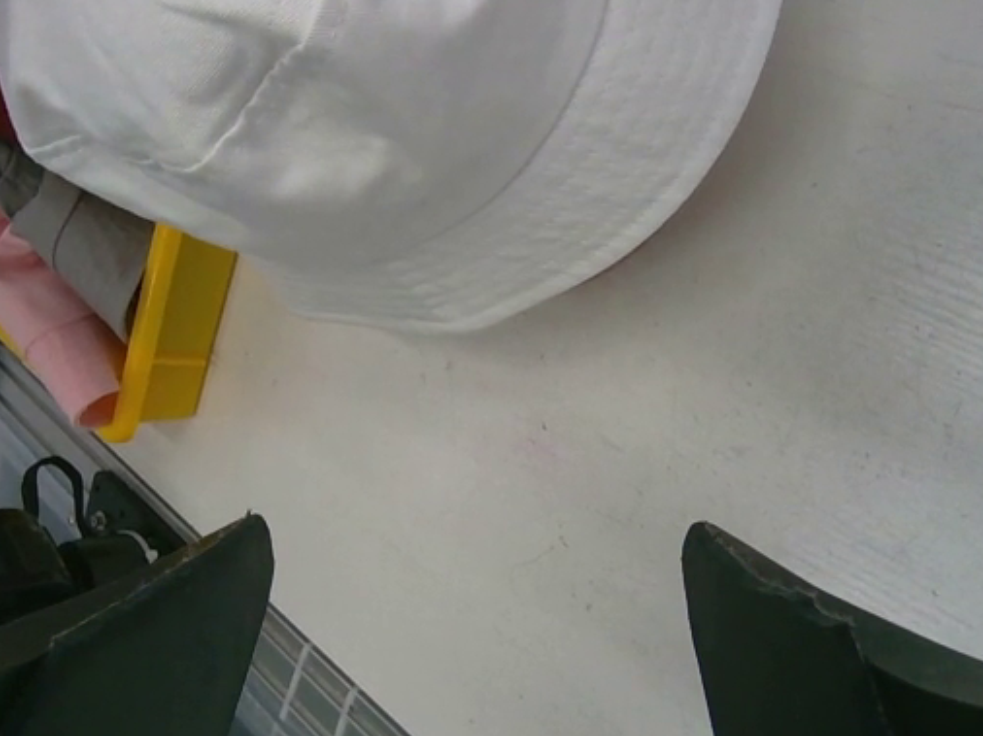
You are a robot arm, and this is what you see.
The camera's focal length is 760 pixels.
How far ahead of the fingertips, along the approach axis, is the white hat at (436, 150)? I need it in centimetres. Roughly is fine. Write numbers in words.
Eleven centimetres
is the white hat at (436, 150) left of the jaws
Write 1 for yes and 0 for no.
1
